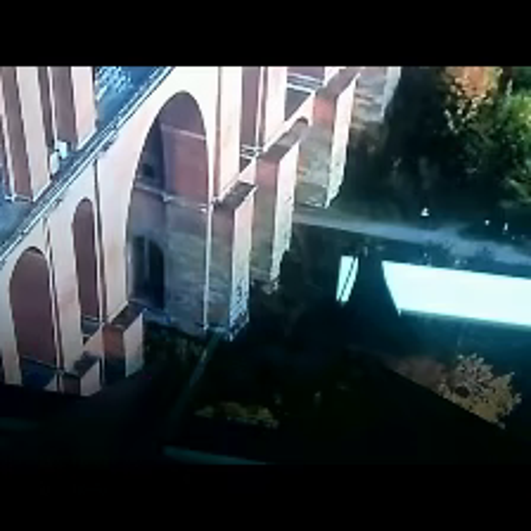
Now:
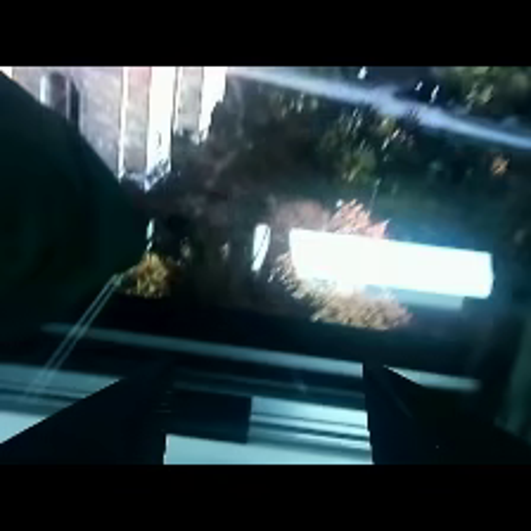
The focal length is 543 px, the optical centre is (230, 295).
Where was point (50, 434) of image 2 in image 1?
on the gripper
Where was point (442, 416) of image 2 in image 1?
on the gripper
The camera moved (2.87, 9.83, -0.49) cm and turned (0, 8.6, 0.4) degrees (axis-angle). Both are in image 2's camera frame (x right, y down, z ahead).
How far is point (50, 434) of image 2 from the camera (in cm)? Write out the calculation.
In image 1: it moves with the camera, so can't triangulate
Depth by eye ≈ 11.1 cm
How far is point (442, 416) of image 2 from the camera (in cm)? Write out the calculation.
In image 1: it moves with the camera, so can't triangulate
Depth by eye ≈ 12.4 cm
